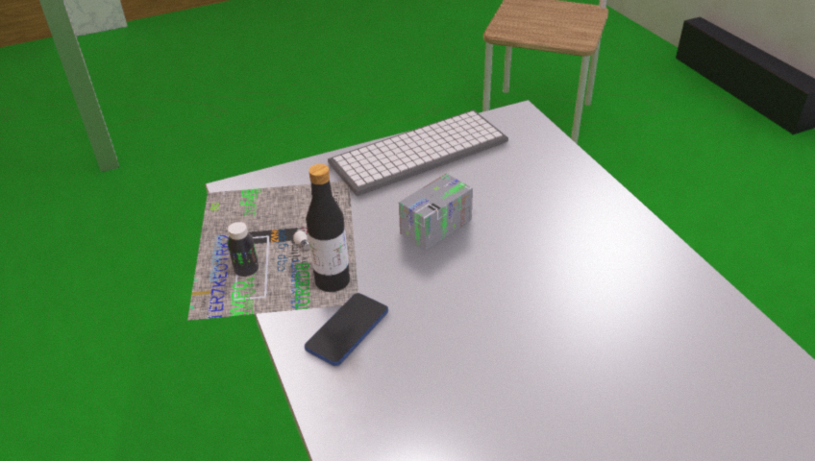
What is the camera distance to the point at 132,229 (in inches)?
110.13

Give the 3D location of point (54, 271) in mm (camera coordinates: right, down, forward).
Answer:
(-1243, 144, 2630)

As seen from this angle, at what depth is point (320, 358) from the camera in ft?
3.735

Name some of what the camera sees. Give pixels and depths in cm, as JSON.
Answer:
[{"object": "keyboard", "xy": [415, 152], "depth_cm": 152.8}]

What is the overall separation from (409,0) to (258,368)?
2.717 m

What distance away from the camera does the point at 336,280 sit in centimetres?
123.6

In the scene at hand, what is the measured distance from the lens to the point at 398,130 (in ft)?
10.723

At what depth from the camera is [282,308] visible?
1.224m

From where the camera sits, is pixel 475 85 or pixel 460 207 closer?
pixel 460 207

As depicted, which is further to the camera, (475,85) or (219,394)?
(475,85)

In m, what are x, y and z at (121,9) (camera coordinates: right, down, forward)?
(-1.553, -1.203, 4.059)

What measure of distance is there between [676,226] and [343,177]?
1.678 meters

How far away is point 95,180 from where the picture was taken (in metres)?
3.040

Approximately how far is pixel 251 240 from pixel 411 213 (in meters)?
0.277

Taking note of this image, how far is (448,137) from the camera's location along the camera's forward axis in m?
1.566

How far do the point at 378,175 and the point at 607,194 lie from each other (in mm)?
445

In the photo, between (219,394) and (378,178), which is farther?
(219,394)

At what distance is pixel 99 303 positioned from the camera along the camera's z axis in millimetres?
2506
